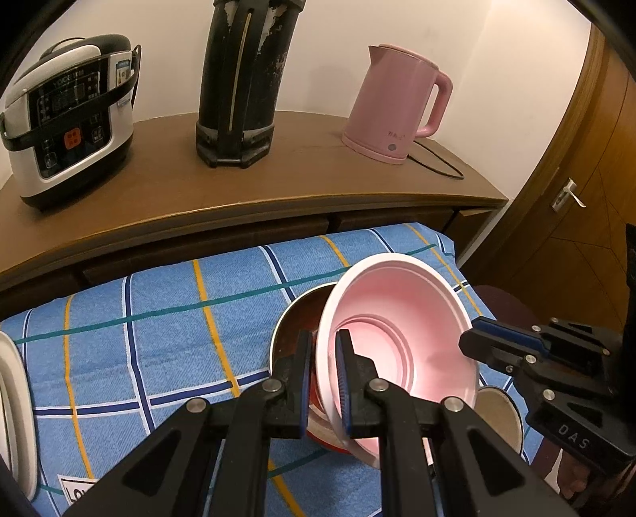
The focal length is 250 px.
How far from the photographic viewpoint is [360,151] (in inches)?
17.17

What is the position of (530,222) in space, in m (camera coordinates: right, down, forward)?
(0.711, -0.136, 0.593)

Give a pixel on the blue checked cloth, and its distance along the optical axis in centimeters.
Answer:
(158, 338), 17.0 centimeters

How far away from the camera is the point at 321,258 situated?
0.930ft

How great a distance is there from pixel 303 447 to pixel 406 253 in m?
0.278

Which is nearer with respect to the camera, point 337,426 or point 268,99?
point 337,426

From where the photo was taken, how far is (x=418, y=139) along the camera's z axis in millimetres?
728

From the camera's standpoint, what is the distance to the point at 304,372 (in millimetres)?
85

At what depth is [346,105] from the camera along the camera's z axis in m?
0.616

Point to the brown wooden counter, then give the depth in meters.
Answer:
(278, 185), 0.287 meters

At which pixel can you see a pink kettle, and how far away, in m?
[398,102], 0.362 m

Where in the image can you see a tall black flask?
(242, 78)

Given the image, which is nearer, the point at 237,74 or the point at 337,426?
the point at 337,426

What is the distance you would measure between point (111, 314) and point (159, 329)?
0.189ft

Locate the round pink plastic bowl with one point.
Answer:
(403, 341)

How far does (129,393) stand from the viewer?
0.130 meters

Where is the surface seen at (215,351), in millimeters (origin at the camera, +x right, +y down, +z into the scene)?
(-86, 75, 181)

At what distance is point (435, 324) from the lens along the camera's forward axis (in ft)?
0.495

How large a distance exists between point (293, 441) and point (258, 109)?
1.139 ft

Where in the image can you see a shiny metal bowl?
[296, 318]

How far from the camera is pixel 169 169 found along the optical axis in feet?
0.867

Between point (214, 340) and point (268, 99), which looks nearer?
point (214, 340)

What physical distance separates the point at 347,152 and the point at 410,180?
0.126m
